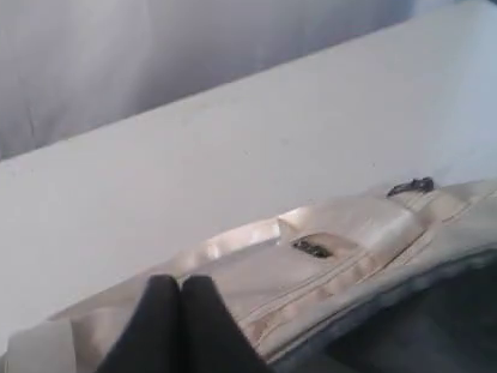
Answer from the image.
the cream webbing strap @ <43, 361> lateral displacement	Left: 3.3 inches.
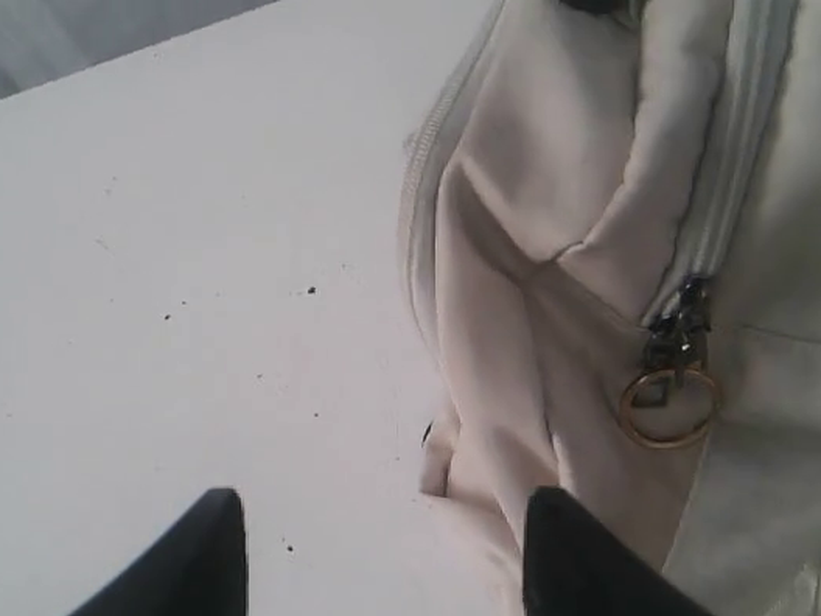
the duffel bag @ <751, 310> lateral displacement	Right: 4.3 inches.
